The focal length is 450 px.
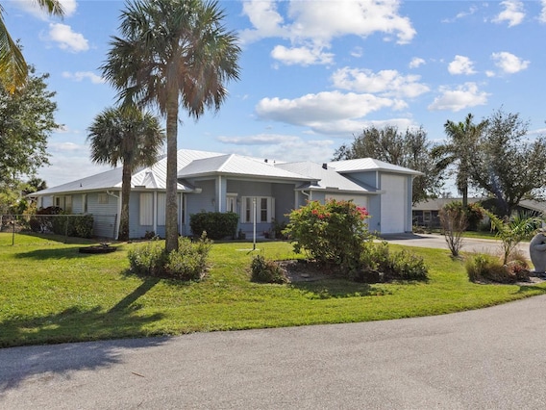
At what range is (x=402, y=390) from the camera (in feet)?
15.0

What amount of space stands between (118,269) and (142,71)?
17.2ft

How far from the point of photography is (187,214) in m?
22.9

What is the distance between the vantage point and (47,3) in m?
10.7

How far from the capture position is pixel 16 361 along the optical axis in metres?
5.43

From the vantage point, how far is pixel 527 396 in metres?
4.47

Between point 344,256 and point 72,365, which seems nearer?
point 72,365

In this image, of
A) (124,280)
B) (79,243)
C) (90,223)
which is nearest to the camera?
(124,280)

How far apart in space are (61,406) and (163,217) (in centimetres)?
1776

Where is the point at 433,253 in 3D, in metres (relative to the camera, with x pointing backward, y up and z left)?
(-17.74, -1.92, -6.34)

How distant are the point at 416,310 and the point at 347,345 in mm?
3142

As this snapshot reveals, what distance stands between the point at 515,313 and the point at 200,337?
6345 mm

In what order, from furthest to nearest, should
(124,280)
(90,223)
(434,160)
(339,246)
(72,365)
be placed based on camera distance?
1. (434,160)
2. (90,223)
3. (339,246)
4. (124,280)
5. (72,365)

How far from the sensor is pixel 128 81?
11912 mm

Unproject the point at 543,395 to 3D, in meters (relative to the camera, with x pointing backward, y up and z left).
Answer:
(-4.51, -1.91, -2.72)

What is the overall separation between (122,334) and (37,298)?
3.41 metres

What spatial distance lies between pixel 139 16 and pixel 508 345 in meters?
10.7

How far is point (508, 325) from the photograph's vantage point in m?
7.74

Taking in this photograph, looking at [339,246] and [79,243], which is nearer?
[339,246]

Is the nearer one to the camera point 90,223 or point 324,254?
point 324,254

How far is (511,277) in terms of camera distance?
13760 millimetres

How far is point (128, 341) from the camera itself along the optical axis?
647 centimetres

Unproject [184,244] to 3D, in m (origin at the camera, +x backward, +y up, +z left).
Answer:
(-12.50, -1.12, 2.50)
